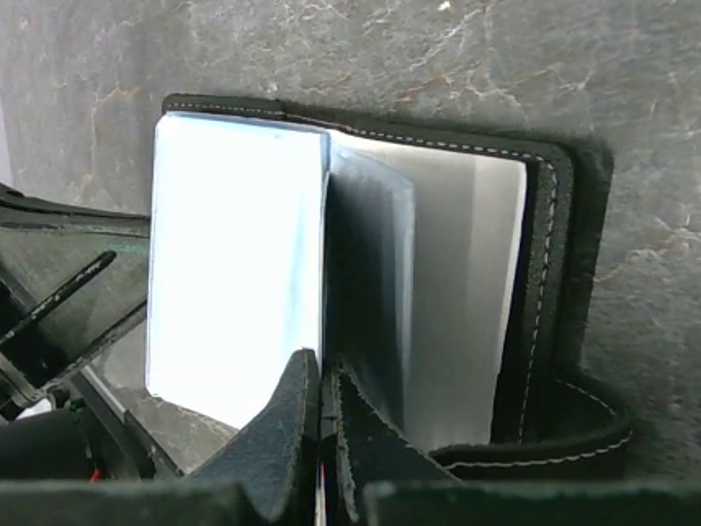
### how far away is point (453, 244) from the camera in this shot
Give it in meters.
Point (453, 244) sits about 0.137 m away.

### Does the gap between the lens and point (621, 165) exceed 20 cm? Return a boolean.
false

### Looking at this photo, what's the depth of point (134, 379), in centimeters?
Looks like 35.0 cm.

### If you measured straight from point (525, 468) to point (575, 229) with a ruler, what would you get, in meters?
roughly 0.045 m

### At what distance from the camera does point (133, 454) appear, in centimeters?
Looks like 35.0 cm.

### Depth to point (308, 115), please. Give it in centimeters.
Point (308, 115) sits about 18.1 cm away.

